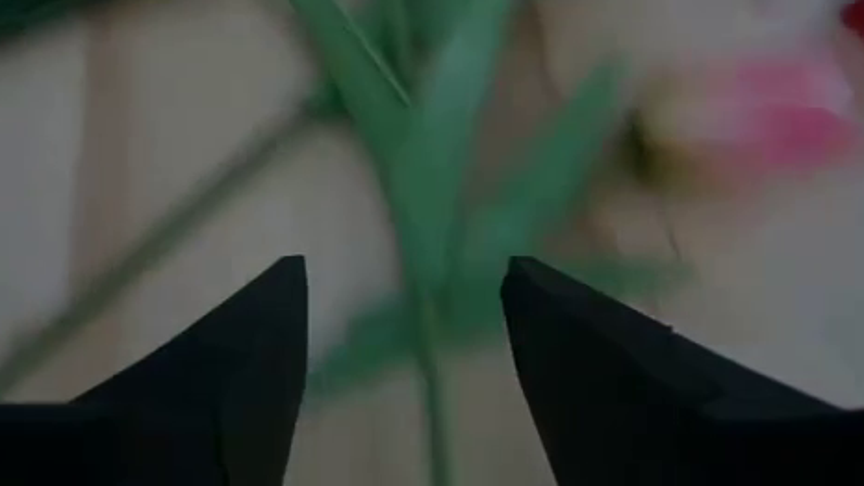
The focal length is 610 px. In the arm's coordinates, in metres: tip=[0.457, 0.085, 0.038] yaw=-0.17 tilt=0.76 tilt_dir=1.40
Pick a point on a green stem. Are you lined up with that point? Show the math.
Green stem: at (167, 232)
Spot straight below the gripper: (397, 320)
Error right in the image ≈ -0.058 m
Error up in the image ≈ 0.021 m
Image right, in the arm's axes = (cos(yaw), sin(yaw)) = (cos(-0.17), sin(-0.17)) = (0.986, -0.169)
Image up, in the arm's axes = (-sin(yaw), cos(yaw)) = (0.169, 0.986)
Move = error right × image right + error up × image up = -0.058 × (0.986, -0.169) + 0.021 × (0.169, 0.986) = (-0.054, 0.031) m
Target = tip + move = (0.457, 0.085) + (-0.054, 0.031) = (0.403, 0.116) m
Length of the move = √((-0.054)² + 0.031²) = 0.062 m
Lined up (within 0.02 m)? 0.062 ≥ 0.02, so no
